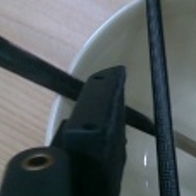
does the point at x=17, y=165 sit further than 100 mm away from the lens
no
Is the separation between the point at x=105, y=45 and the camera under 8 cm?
no
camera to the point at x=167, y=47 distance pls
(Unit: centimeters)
The camera is 14.3 cm from the point at x=167, y=47.
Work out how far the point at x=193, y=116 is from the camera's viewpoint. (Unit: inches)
Somewhere near 6.2 in.
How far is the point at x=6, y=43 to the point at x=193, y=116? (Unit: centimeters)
It's about 8.5 cm.
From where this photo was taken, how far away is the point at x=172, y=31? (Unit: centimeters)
It's 13.9 cm away.
